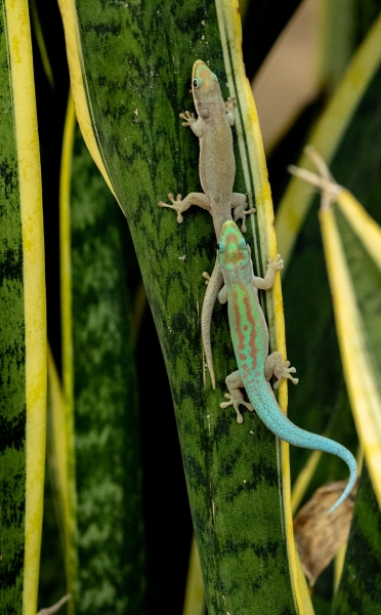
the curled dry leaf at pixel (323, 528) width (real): 1.9 centimetres.
